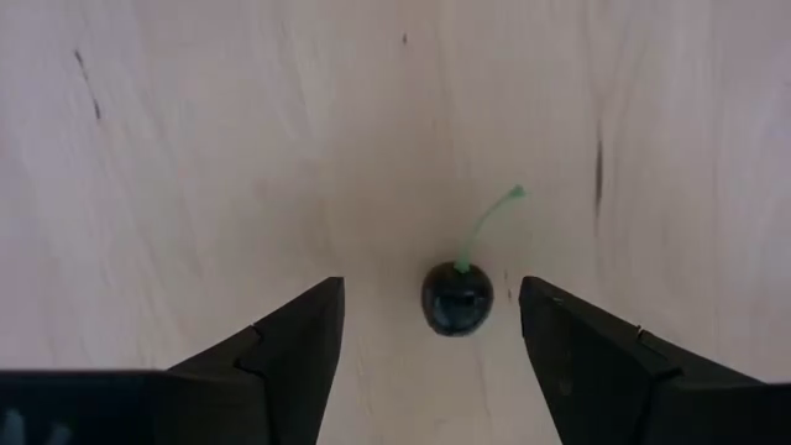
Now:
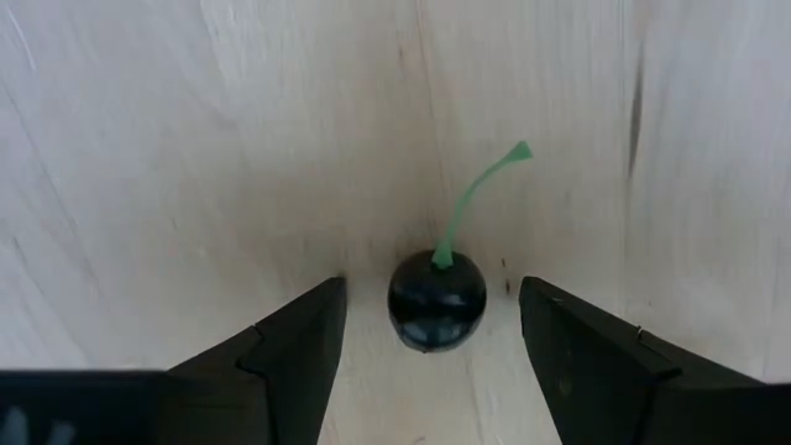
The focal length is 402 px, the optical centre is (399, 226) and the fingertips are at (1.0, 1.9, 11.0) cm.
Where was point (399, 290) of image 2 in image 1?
[429, 288]
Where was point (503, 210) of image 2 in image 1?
[505, 235]
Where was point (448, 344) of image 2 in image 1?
[464, 330]
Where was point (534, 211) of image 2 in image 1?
[528, 237]
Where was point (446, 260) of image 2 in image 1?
[465, 267]
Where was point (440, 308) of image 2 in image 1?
[461, 299]
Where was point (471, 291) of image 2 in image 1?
[483, 289]
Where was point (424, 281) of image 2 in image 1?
[449, 281]
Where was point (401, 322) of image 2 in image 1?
[430, 311]
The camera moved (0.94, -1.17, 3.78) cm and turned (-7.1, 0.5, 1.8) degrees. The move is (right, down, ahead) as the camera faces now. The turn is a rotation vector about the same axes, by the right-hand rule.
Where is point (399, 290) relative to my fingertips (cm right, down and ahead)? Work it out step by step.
In image 1: (429, 288)
Lens distortion: small
Without the rotation = (429, 288) rotated by (7.1, -0.5, -1.8) degrees = (426, 237)
Shift in y = 237 - 290 = -53 px
Pixels from centre = 237 - 226 = 11 px
Depth = (focal length · move down - pixels from centre · move ahead) / shift = (402 · (-1.17) - 11 · 3.78) / (-53) = (-470.34 - 41.58) / (-53) = -511.92 / (-53) = 9.7 cm
Right of the camera = (x - centre x) · depth / focal length = (399 - 399) · 9.7 / 402 = 0.0 cm
Down from the camera = (y - centre y) · depth / focal length = (290 - 226) · 9.7 / 402 = 1.5 cm
From the fingertips = (right, down, depth) - fingertips = (0.0, 1.5, 9.7) - (1.0, 1.9, 11.0) = (-1.0, -0.4, -1.3) cm
Between the fingers? yes
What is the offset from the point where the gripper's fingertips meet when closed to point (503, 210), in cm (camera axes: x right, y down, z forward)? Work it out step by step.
In image 1: (505, 235)
Lens distortion: small
Without the rotation = (505, 235) rotated by (7.1, -0.5, -1.8) degrees = (501, 182)
Shift in y = 182 - 210 = -28 px
Pixels from centre = 182 - 226 = -44 px
Depth = (focal length · move down - pixels from centre · move ahead) / shift = (402 · (-1.17) - (-44) · 3.78) / (-28) = (-470.34 - (-166.32)) / (-28) = -304.02 / (-28) = 10.9 cm
Right of the camera = (x - centre x) · depth / focal length = (503 - 399) · 10.9 / 402 = 2.8 cm
Down from the camera = (y - centre y) · depth / focal length = (210 - 226) · 10.9 / 402 = -0.4 cm
From the fingertips = (right, down, depth) - fingertips = (2.8, -0.4, 10.9) - (1.0, 1.9, 11.0) = (1.8, -2.3, -0.1) cm
Between the fingers? no
